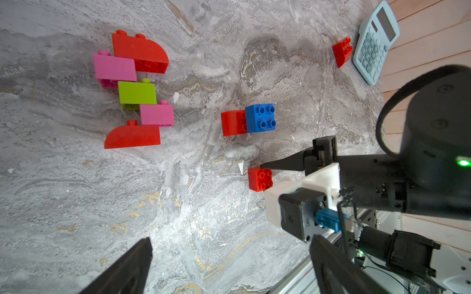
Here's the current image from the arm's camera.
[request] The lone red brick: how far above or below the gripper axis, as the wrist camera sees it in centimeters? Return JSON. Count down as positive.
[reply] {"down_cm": -10.8}
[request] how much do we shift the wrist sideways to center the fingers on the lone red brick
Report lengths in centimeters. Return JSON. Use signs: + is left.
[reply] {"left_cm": -23.8}
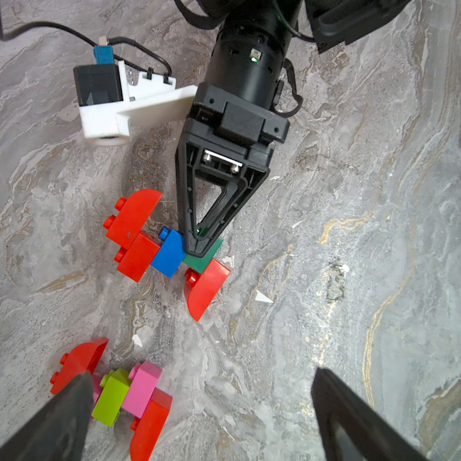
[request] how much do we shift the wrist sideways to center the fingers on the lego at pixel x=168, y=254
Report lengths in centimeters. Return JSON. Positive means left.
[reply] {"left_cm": 2.7}
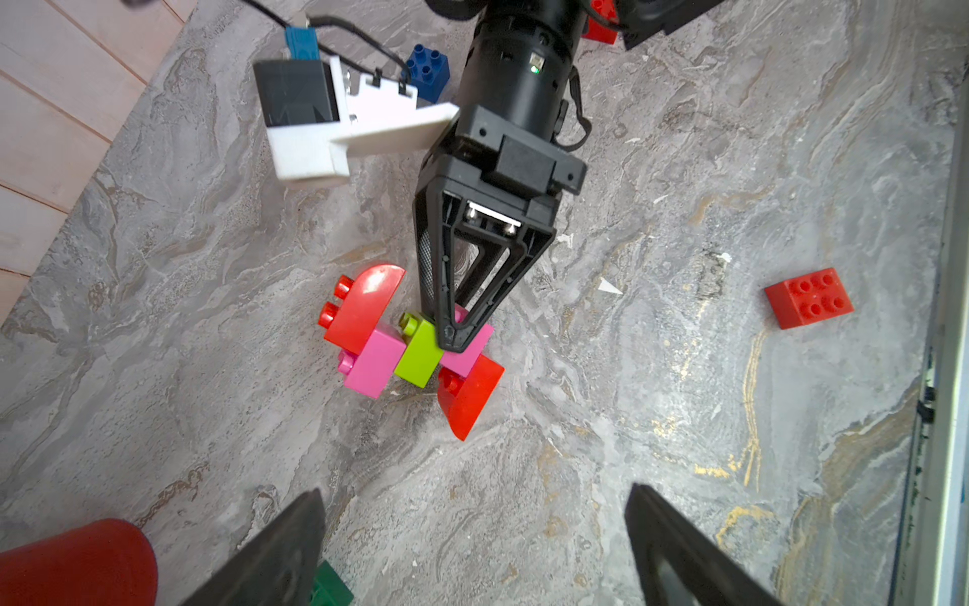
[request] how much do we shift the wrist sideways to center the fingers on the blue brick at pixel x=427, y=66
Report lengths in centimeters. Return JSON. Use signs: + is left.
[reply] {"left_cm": 4.2}
